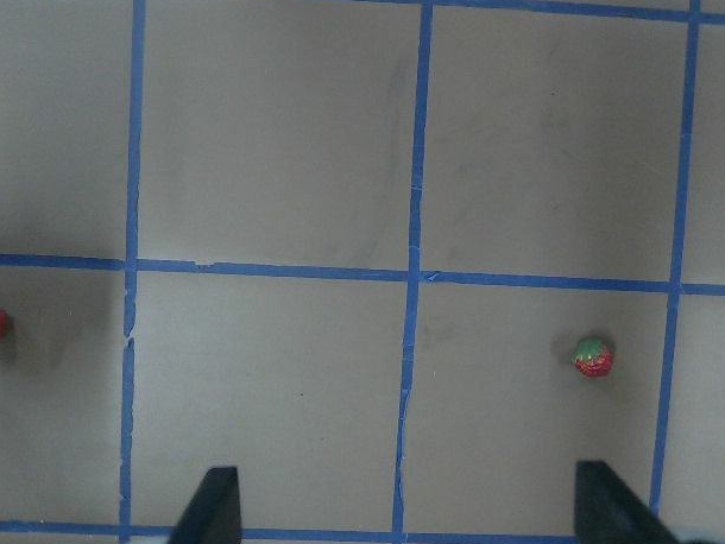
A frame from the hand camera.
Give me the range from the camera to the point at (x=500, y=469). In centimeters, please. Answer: About 49.6 cm from the camera.
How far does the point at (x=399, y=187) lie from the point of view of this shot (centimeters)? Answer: Approximately 47.7 cm.
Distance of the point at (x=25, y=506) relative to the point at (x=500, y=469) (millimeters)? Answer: About 422 mm.
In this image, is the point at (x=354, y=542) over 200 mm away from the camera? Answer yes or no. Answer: Yes
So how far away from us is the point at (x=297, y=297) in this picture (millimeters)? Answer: Its depth is about 479 mm.
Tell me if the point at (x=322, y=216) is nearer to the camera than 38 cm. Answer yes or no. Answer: No
